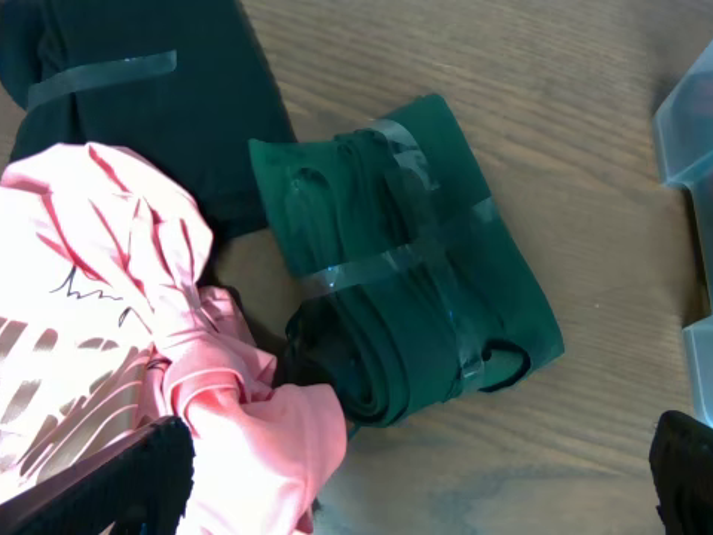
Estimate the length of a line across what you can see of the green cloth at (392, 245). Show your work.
Physical span ≈ 14.6 cm
Endpoints: (363, 131), (433, 401)
Apparent span = sqrt((433 - 363)^2 + (401 - 131)^2) = 279 px
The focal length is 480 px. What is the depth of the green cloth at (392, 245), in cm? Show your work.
Depth = focal length * physical span / apparent span = 480 * 14.6 / 279 = 25.1 cm
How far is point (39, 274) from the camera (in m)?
0.219
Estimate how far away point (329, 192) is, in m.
0.242
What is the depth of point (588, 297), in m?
0.310
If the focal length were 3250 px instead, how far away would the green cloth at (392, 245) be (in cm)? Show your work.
Depth = focal length * physical span / apparent span = 3250 * 14.6 / 279 = 170.1 cm
